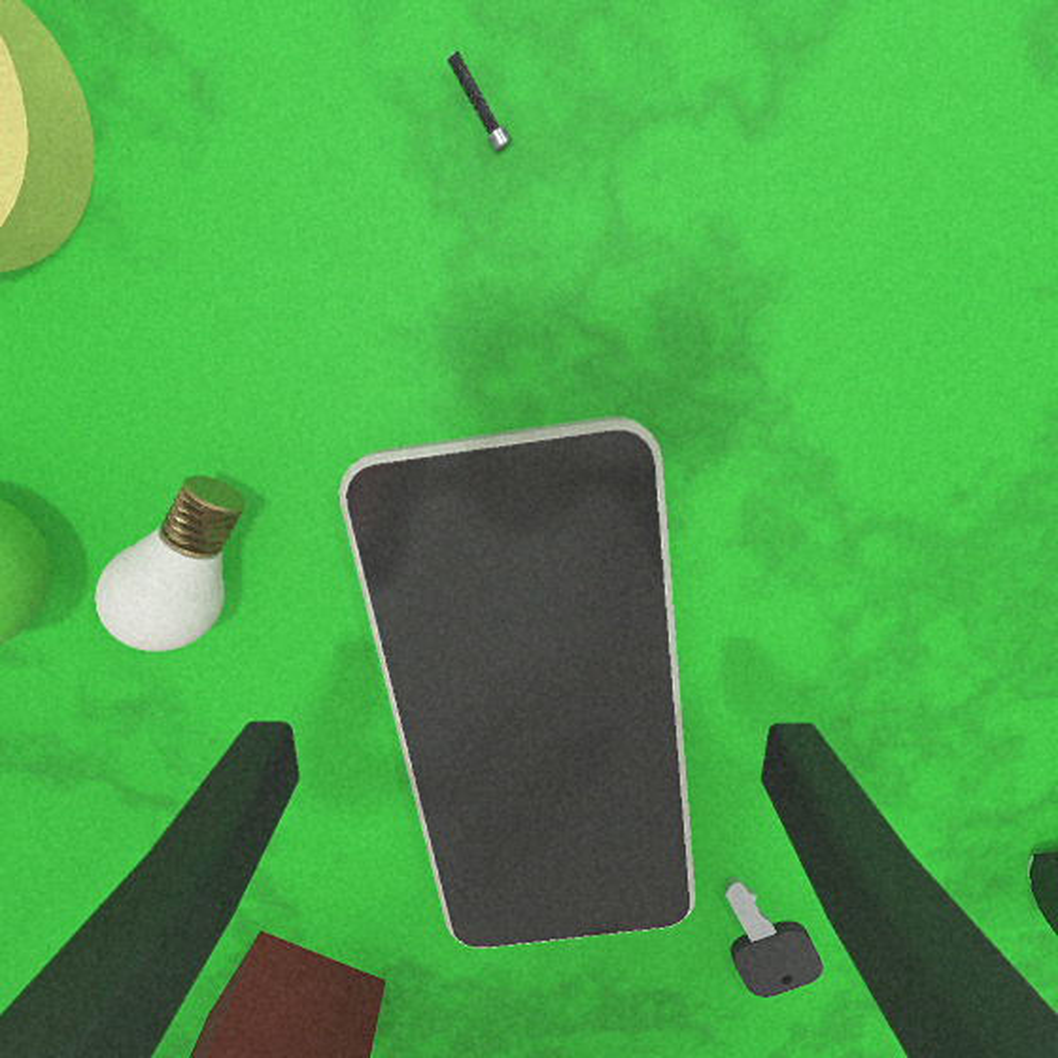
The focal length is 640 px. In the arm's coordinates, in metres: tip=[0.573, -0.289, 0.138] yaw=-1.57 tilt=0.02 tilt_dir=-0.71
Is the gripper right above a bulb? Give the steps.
Bulb: pixel (172, 571)
Going straight down, the gripper lands at: (528, 635)
Gap right in the picture ≈ -0.078 m
Gap up in the picture ≈ 0.024 m
Picture right, in the arm's axes = (cos(yaw), sin(yaw)) = (cos(-1.57), sin(-1.57)) = (0.001, -1.000)
Picture up, in the arm's axes = (-sin(yaw), cos(yaw)) = (1.000, 0.001)
Move = gap right × picture right + gap up × picture up = -0.078 × (0.001, -1.000) + 0.024 × (1.000, 0.001) = (0.024, 0.078) m
Goal = tip + move = (0.573, -0.289) + (0.024, 0.078) = (0.597, -0.211) m
Distance to move = √(0.024² + 0.078²) = 0.082 m
Lined up (within 0.02 m)? 0.082 ≥ 0.02, so no
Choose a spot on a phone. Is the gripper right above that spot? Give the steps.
Phone: pixel (533, 673)
Going straight down, the gripper lands at: (528, 635)
Gap right in the picture ≈ 0.001 m
Gap up in the picture ≈ -0.011 m
Picture right, in the arm's axes = (cos(yaw), sin(yaw)) = (cos(-1.57), sin(-1.57)) = (0.001, -1.000)
Picture up, in the arm's axes = (-sin(yaw), cos(yaw)) = (1.000, 0.001)
Move = gap right × picture right + gap up × picture up = 0.001 × (0.001, -1.000) + (-0.011) × (1.000, 0.001) = (-0.011, -0.001) m
Goal = tip + move = (0.573, -0.289) + (-0.011, -0.001) = (0.562, -0.290) m
Distance to move = √((-0.011)² + (-0.001)²) = 0.011 m
Lined up (within 0.02 m)? 0.011 < 0.02, so yes
